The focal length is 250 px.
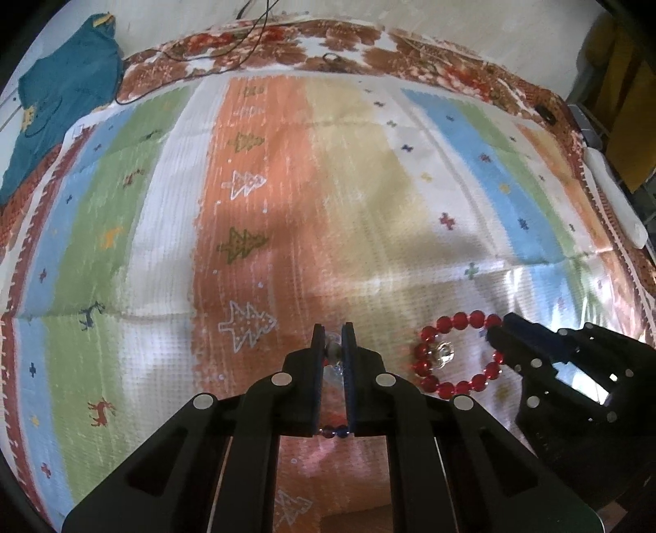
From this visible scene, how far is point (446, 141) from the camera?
11.78 inches

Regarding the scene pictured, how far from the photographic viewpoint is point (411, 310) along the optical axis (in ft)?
0.599

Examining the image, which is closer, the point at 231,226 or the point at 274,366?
the point at 274,366

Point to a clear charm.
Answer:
(444, 351)

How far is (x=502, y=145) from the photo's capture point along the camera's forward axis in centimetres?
35.0

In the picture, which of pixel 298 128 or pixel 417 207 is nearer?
pixel 417 207

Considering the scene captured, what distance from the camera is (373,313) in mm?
179

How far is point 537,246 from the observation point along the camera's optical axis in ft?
0.781

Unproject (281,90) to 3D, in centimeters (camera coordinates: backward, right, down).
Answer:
(-30.4, -7.6, -27.1)

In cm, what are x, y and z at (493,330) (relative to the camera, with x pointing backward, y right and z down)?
(-13.6, 10.5, 3.9)

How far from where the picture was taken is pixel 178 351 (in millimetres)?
145

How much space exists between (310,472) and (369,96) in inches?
18.26

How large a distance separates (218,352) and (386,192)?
0.200 meters

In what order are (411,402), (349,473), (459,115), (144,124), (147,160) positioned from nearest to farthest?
(411,402) < (349,473) < (147,160) < (144,124) < (459,115)

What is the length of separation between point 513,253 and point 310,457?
0.267 m

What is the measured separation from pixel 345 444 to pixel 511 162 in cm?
46.2

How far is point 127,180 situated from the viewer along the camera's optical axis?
0.656 ft

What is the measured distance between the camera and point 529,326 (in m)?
0.124
